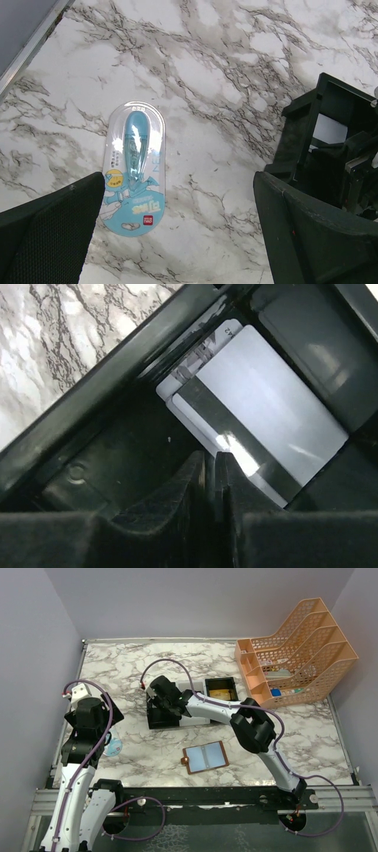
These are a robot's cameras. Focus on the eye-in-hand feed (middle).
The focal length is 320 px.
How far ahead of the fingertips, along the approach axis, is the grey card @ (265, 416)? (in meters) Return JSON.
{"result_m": 0.030}

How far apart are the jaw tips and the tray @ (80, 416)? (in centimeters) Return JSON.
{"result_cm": 7.3}

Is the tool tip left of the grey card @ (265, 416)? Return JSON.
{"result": true}

